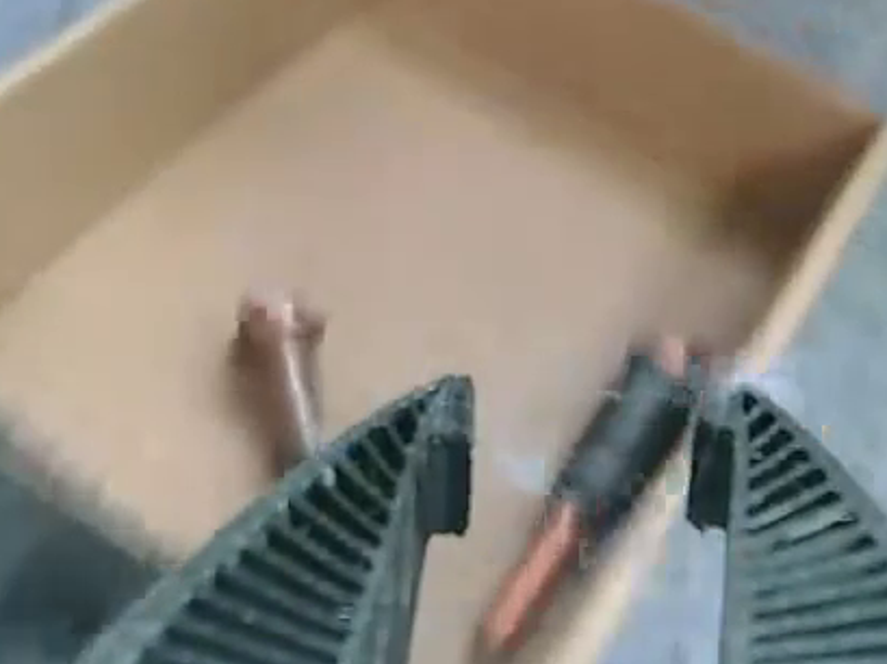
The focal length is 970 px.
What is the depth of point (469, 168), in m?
0.251
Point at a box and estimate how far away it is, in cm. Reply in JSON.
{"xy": [380, 103], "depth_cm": 25.9}
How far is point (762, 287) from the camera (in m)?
0.242
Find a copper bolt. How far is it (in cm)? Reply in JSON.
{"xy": [278, 330], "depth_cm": 20.7}
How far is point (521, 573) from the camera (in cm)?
19.1
